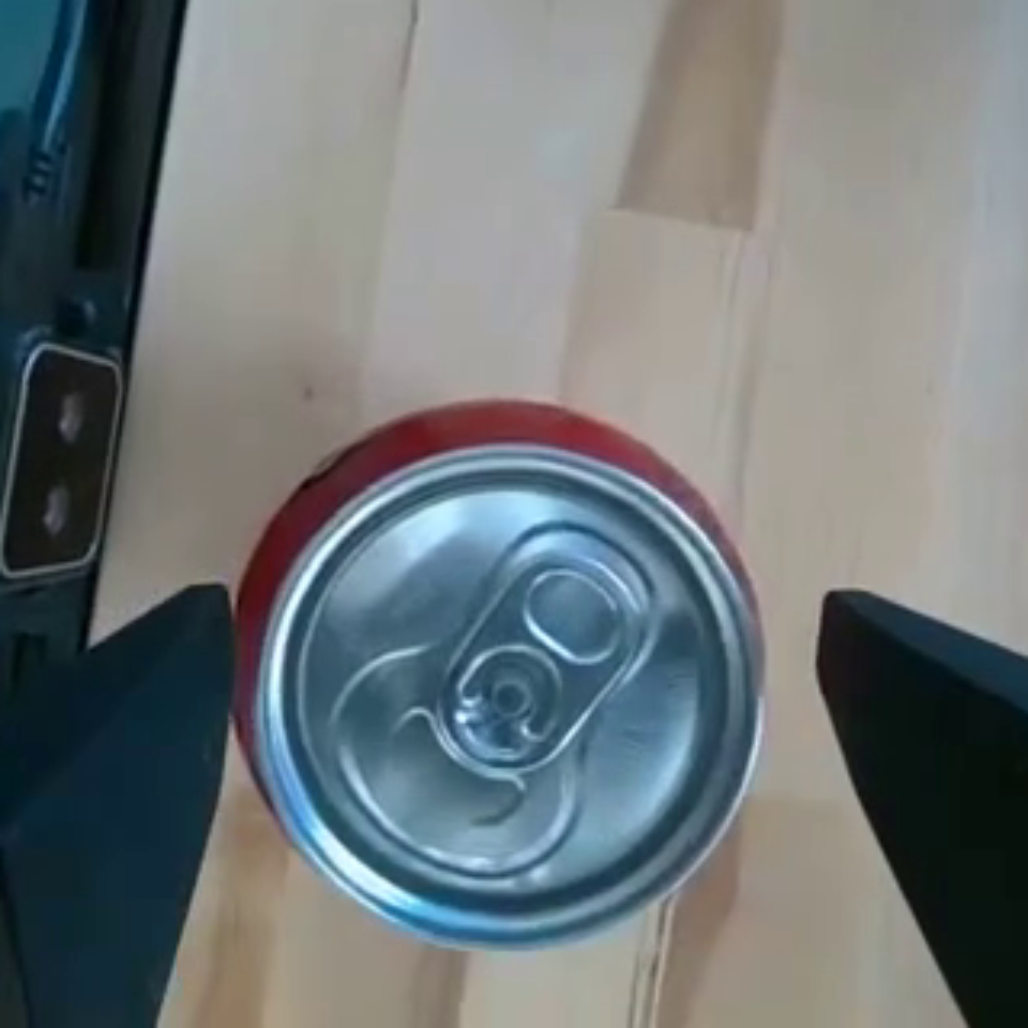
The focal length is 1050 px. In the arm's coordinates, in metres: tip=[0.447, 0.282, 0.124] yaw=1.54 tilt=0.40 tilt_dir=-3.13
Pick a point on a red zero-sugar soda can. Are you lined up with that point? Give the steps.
Red zero-sugar soda can: pixel (499, 673)
Where the gripper would land: (552, 627)
Offset right in the image ≈ -0.006 m
Offset up in the image ≈ -0.005 m
Image right, in the arm's axes = (cos(yaw), sin(yaw)) = (cos(1.54), sin(1.54)) = (0.031, 1.000)
Image up, in the arm's axes = (-sin(yaw), cos(yaw)) = (-1.000, 0.031)
Move = offset right × image right + offset up × image up = -0.006 × (0.031, 1.000) + (-0.005) × (-1.000, 0.031) = (0.005, -0.006) m
Goal = tip + move = (0.447, 0.282) + (0.005, -0.006) = (0.452, 0.276) m
Length of the move = √(0.005² + (-0.006)²) = 0.008 m
Lined up (within 0.02 m)? 0.008 < 0.02, so yes
